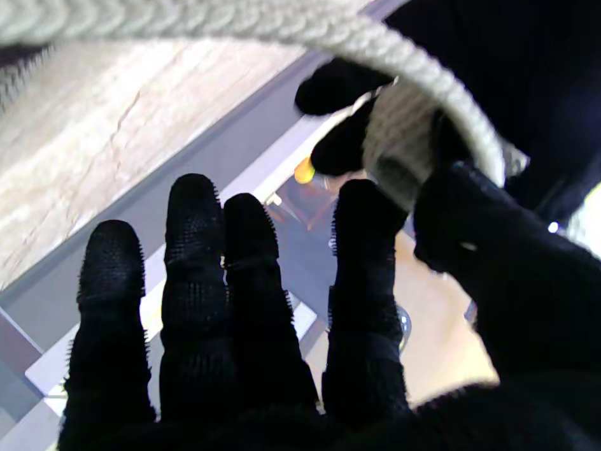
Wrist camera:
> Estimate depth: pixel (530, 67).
13.6 centimetres
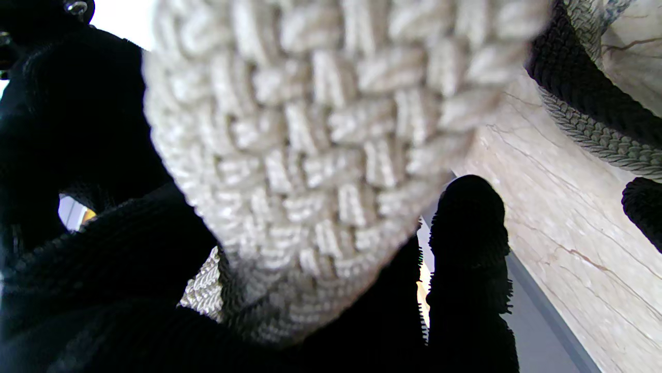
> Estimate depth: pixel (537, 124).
21.2 centimetres
